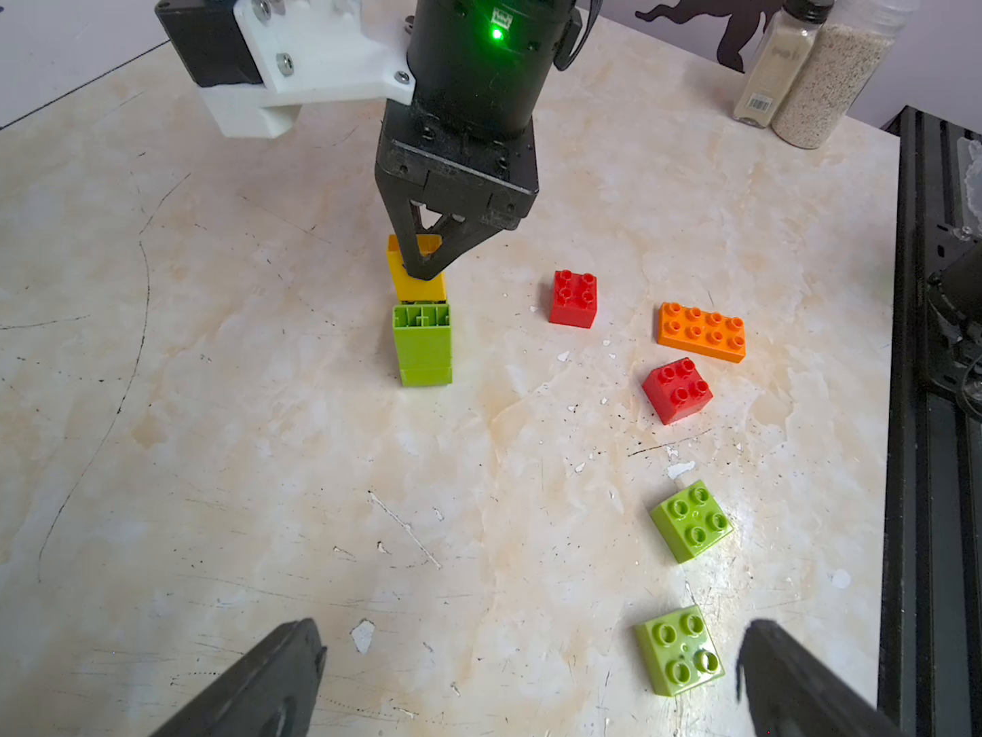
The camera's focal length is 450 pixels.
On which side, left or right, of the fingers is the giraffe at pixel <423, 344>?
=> left
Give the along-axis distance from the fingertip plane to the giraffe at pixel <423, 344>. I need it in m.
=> 0.181 m
